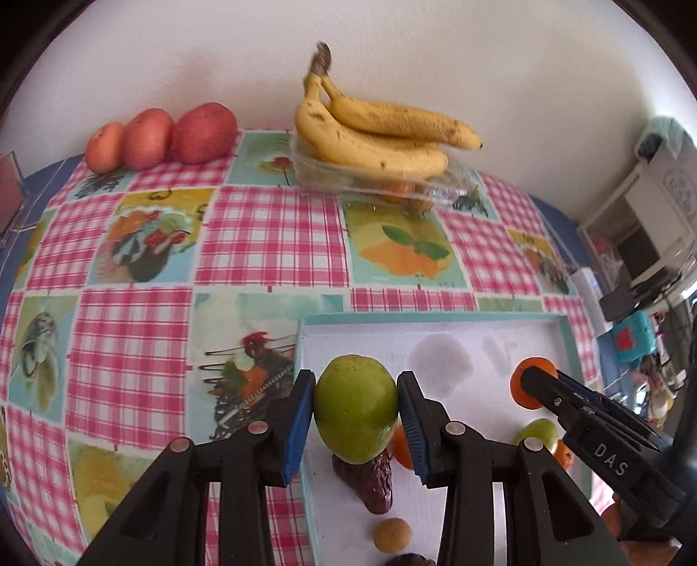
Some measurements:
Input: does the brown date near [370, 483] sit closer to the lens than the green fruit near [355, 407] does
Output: No.
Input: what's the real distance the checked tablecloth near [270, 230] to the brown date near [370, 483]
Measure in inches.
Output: 8.1in.
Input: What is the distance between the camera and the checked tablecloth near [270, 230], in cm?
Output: 21.7cm.
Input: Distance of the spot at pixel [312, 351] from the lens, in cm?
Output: 18.1cm.
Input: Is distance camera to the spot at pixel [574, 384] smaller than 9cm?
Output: No.
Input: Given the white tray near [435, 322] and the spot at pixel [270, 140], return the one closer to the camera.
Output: The white tray near [435, 322].
